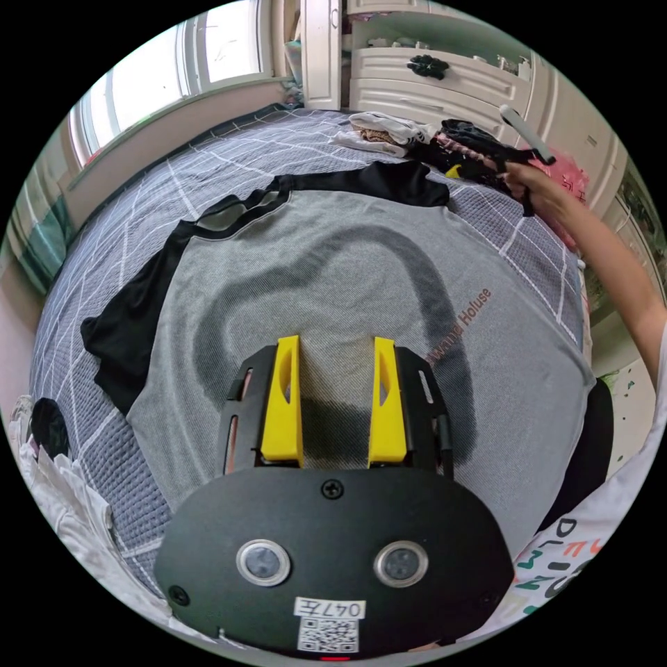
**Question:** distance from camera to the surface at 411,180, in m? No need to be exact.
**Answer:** roughly 0.33 metres

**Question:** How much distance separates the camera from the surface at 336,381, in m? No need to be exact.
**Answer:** roughly 0.19 metres

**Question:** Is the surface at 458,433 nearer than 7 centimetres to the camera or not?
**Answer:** no

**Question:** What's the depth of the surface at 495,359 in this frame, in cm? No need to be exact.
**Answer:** roughly 20 centimetres

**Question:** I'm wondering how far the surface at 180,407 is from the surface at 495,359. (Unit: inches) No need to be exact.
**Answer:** roughly 15 inches

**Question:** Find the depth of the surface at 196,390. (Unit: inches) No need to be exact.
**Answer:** roughly 7 inches

